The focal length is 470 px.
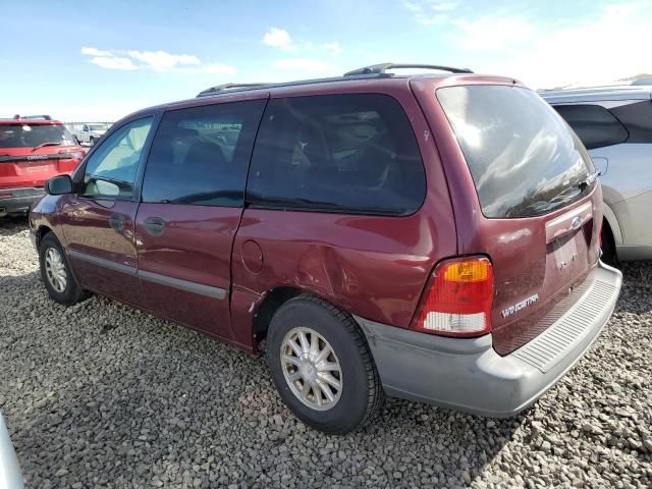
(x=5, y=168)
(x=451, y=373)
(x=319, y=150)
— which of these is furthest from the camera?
(x=5, y=168)

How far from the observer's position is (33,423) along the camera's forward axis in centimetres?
270

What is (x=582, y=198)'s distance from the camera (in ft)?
8.18

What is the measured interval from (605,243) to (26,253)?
6973mm

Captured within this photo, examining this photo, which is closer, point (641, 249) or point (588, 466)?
point (588, 466)

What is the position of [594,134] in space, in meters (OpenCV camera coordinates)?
(2.43, -0.99, 4.24)

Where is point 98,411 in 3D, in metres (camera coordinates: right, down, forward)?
(-1.35, 0.99, 2.78)

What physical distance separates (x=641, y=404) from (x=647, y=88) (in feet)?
10.1

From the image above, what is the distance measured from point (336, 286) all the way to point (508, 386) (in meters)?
0.84

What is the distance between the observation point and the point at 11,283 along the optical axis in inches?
202

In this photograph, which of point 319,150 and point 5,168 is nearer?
point 319,150

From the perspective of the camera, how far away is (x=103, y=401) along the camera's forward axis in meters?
2.86

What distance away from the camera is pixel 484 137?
2.07 metres

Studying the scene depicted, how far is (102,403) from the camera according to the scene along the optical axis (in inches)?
112

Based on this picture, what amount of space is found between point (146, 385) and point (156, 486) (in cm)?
92

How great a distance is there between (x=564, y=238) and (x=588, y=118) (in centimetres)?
259

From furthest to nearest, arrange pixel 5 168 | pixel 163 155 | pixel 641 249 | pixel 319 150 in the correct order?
pixel 5 168 > pixel 641 249 > pixel 163 155 > pixel 319 150

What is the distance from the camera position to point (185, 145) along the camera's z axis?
3033mm

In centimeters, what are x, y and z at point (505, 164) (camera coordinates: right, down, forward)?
(80, -35, 207)

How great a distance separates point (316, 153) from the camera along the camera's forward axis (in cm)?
233

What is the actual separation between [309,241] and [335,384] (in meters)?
0.73

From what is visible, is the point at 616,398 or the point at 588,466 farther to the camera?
the point at 616,398

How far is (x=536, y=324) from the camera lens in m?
2.20
